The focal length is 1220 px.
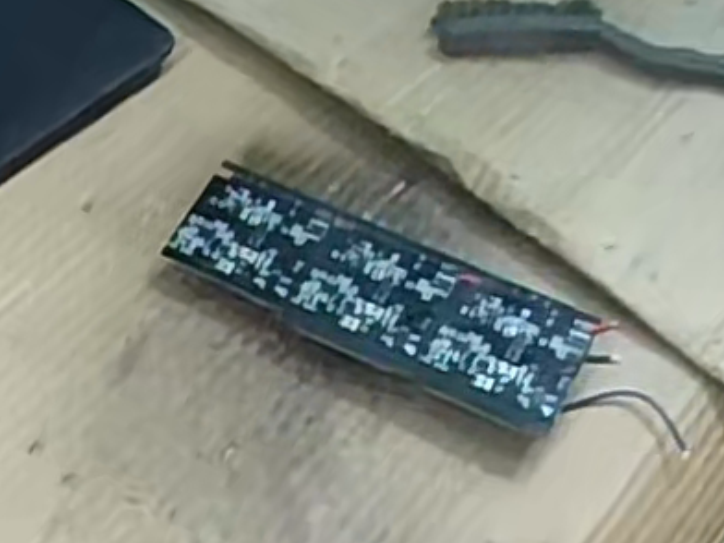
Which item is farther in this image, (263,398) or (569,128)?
(569,128)

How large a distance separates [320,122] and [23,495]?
0.605ft

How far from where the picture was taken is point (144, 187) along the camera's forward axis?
0.48 m

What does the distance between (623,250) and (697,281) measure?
0.097ft

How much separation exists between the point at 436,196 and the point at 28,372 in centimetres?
16.5

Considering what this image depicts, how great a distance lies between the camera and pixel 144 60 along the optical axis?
1.604 feet

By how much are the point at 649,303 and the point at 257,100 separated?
17.8 centimetres

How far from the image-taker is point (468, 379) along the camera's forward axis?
1.373ft

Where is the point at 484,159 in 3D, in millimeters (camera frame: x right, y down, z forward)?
(47, -43, 467)

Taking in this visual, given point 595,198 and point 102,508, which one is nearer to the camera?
point 102,508

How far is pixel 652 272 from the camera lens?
1.482ft

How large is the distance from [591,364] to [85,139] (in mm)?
213

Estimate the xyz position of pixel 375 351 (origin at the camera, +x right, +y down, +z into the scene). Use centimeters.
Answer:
(0.5, 2.8, 42.5)

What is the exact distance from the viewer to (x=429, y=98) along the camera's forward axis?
1.588 feet

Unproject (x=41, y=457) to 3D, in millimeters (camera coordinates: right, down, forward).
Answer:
(-109, 63, 421)

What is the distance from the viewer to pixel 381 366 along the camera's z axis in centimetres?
42.3

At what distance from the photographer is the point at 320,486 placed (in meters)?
0.41

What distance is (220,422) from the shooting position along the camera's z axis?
16.73 inches

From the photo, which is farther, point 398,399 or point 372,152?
point 372,152

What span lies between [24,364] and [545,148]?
0.21m

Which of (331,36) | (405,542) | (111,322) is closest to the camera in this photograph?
(405,542)

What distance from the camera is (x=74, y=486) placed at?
41.4cm

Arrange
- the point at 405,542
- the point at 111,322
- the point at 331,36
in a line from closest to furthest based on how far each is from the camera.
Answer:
the point at 405,542
the point at 111,322
the point at 331,36
